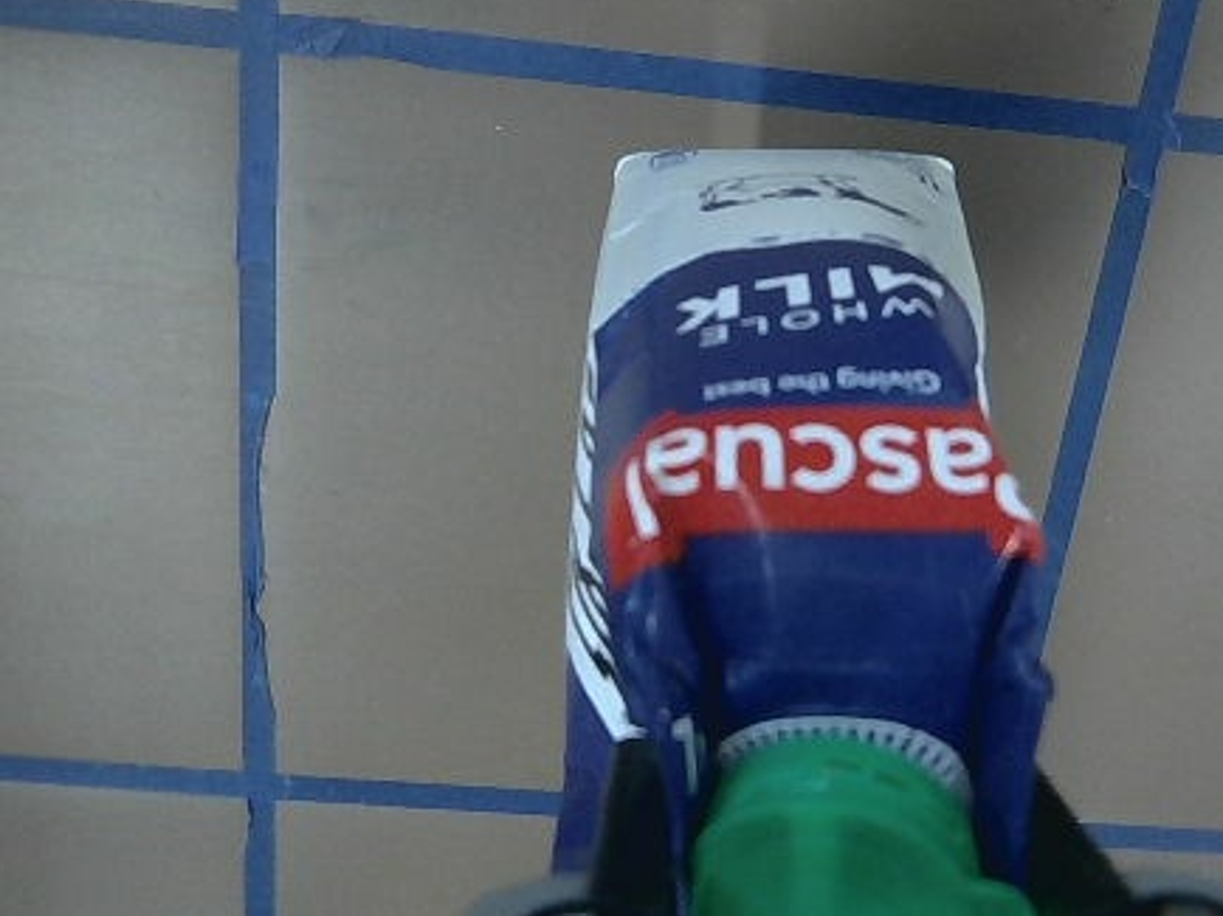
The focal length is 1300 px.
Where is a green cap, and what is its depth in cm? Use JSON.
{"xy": [843, 897], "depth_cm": 12.7}
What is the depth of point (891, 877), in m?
0.128
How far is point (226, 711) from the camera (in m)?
0.407
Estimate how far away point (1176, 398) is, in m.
0.383
